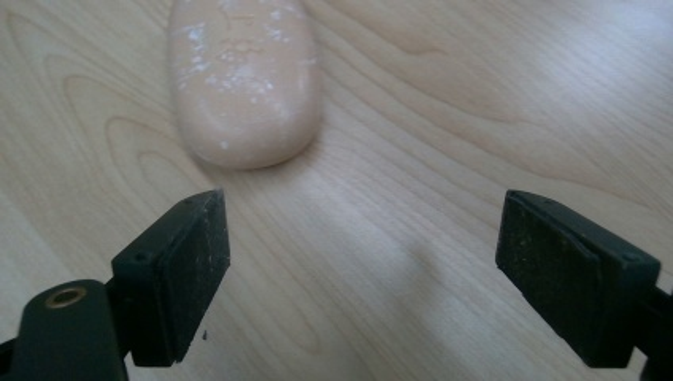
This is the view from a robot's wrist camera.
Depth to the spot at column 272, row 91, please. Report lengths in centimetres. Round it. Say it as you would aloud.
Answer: Twelve centimetres
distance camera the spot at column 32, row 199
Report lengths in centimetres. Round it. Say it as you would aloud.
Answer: Thirteen centimetres
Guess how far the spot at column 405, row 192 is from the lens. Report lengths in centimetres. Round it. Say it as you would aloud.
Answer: Fourteen centimetres
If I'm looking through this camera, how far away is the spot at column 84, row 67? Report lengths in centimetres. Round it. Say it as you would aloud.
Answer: Fifteen centimetres
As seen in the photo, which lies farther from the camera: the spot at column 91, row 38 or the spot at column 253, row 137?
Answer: The spot at column 91, row 38
